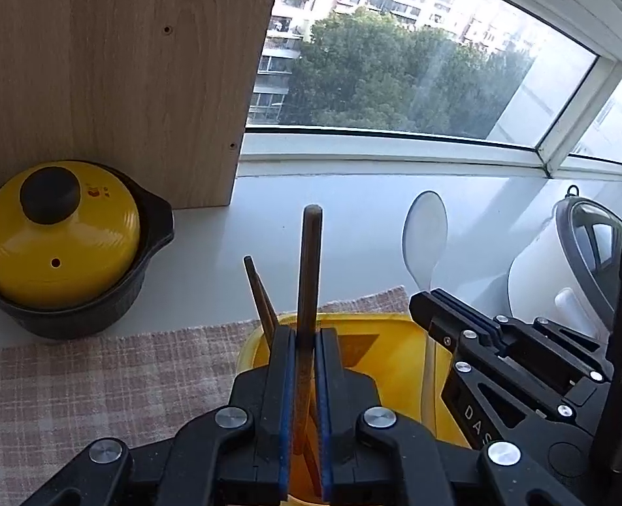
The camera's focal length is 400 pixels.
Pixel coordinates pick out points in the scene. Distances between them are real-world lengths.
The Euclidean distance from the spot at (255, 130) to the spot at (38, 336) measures 377 millimeters.
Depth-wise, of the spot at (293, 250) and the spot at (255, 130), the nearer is the spot at (293, 250).
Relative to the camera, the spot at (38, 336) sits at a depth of 291 millimeters.
